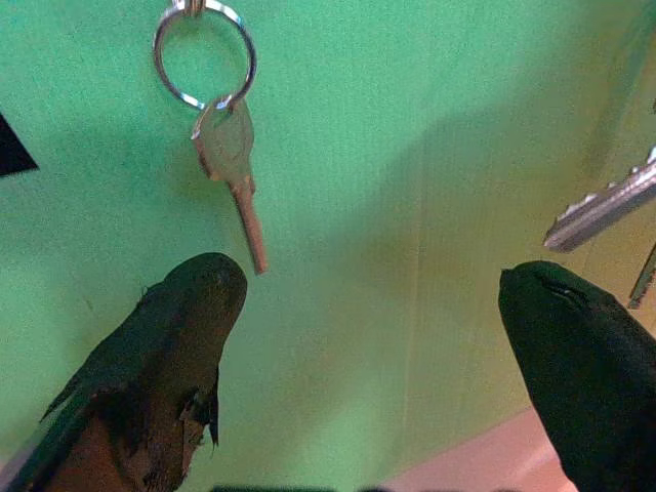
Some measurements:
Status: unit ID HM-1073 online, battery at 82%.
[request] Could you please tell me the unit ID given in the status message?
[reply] HM-1073
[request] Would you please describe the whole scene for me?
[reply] Two dark, worn gripper fingers reach in from the bottom corners over a green surface. A key on a metal ring lies at the upper left, and a silver key is partly visible at the right edge. A pinkish area shows at the bottom right, and a black shape sits at the left edge.
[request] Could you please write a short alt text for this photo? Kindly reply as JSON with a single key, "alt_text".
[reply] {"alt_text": "Two dark gripper fingers above a green surface, with a key on a metal ring and part of another key at the right edge"}
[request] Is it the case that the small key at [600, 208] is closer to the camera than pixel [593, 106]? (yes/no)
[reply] yes
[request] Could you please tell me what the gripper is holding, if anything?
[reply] The gripper isn't holding anything between its fingers.
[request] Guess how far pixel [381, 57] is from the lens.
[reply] Pixel [381, 57] sits about 0.120 meters away.
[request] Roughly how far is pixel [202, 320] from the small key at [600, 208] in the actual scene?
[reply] Somewhere around 0.095 meters.
